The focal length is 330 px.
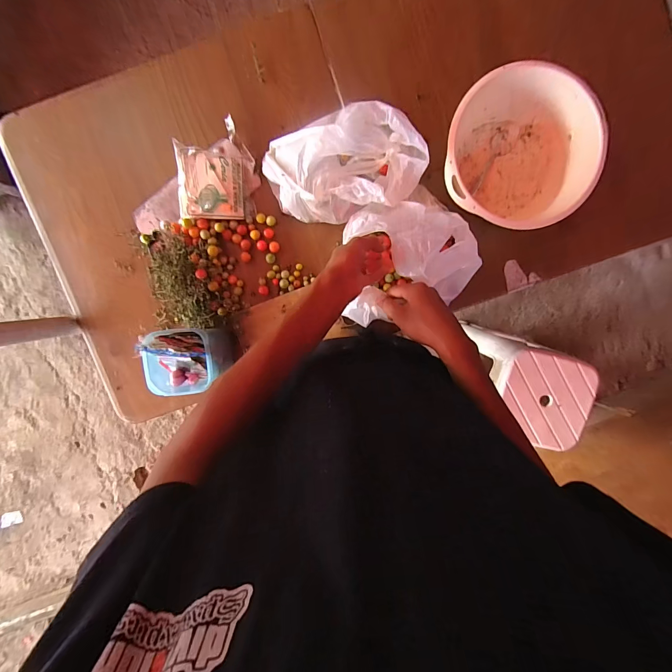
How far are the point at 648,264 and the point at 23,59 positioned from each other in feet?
8.646

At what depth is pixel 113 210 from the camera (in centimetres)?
61.3

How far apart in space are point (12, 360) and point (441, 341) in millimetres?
1732

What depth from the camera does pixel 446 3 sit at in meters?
0.583

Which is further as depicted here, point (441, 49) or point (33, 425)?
point (33, 425)

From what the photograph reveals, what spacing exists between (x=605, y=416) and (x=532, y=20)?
1394 millimetres

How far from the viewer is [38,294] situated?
132.1 centimetres

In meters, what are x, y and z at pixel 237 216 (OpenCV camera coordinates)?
(-0.180, -0.218, 0.601)

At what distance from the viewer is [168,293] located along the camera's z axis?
1.900ft

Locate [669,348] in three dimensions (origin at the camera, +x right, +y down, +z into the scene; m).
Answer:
(1.470, 0.053, 1.455)

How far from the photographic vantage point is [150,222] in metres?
0.604

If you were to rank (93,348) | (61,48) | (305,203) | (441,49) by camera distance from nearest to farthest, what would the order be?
(305,203) < (441,49) < (93,348) < (61,48)

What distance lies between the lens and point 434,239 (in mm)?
434

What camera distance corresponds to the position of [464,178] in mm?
610

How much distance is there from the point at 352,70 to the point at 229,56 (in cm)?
22.0

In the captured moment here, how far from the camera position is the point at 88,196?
60.9 centimetres

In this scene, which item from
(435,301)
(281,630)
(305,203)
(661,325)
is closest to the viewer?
(281,630)

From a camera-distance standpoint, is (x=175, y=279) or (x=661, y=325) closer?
(x=175, y=279)

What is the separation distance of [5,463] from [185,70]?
5.633 feet

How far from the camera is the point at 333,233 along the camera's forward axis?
618 millimetres

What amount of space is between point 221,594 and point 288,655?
0.470 ft

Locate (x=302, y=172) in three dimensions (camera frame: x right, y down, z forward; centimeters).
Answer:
(-5.4, -26.2, 52.9)

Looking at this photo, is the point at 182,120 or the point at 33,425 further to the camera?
the point at 33,425
